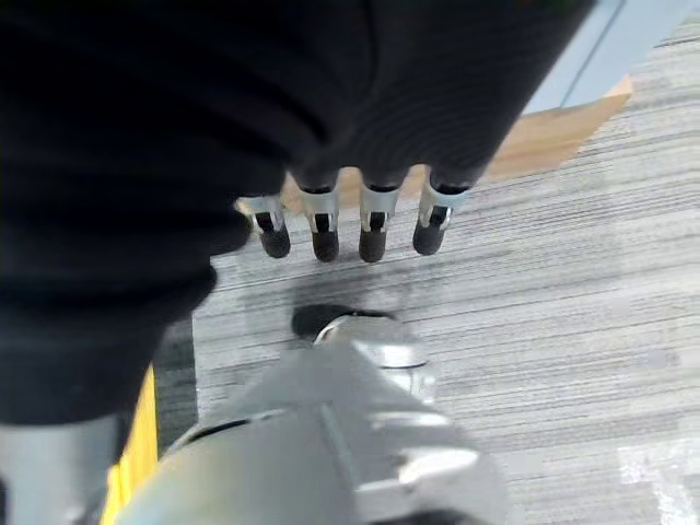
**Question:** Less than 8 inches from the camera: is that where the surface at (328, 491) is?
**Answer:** Yep

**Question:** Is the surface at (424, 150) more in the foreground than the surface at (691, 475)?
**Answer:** Yep

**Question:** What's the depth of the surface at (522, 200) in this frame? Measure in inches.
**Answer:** 22.7

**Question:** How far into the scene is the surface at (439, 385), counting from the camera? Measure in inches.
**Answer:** 21.8

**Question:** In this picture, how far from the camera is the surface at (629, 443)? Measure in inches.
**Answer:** 20.4

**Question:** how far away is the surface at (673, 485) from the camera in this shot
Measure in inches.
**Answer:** 19.8

